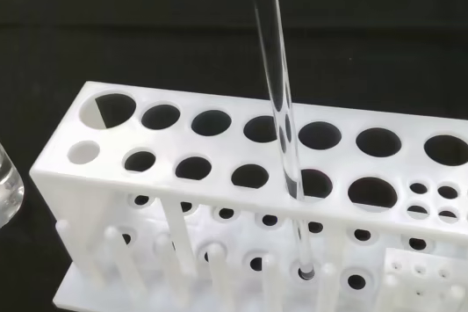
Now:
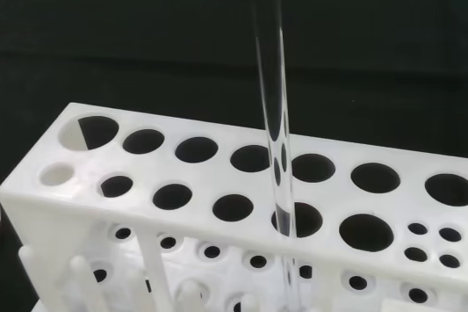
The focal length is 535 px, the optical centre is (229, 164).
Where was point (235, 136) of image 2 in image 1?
[247, 108]
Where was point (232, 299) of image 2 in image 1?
[248, 255]
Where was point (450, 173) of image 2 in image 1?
[447, 134]
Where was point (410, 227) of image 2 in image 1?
[412, 187]
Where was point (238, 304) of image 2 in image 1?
[255, 260]
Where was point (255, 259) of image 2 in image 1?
[267, 218]
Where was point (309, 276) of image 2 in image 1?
[317, 231]
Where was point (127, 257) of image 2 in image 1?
[149, 221]
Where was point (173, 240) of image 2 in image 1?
[189, 204]
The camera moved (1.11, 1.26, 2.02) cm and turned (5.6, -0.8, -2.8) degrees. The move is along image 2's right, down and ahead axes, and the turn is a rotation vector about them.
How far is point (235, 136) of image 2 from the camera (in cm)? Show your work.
Same point in image 1: (247, 108)
Lens distortion: small
Without the rotation = (247, 108) rotated by (-5.6, 0.8, 2.8) degrees = (256, 162)
Parallax in y = 162 - 136 = 26 px
Pixels from centre = 162 - 164 = -2 px
Depth = (focal length * move down - pixels from centre * move ahead) / parallax = (535 * 1.26 - (-2) * 2.02) / 26 = (674.1 - (-4.04)) / 26 = 678.14 / 26 = 26.1 cm
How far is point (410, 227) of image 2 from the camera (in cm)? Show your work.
Same point in image 1: (412, 187)
Lens distortion: small
Without the rotation = (412, 187) rotated by (-5.6, 0.8, 2.8) degrees = (420, 249)
Parallax in y = 249 - 227 = 22 px
Pixels from centre = 249 - 164 = 85 px
Depth = (focal length * move down - pixels from centre * move ahead) / parallax = (535 * 1.26 - 85 * 2.02) / 22 = (674.1 - 171.7) / 22 = 502.4 / 22 = 22.8 cm
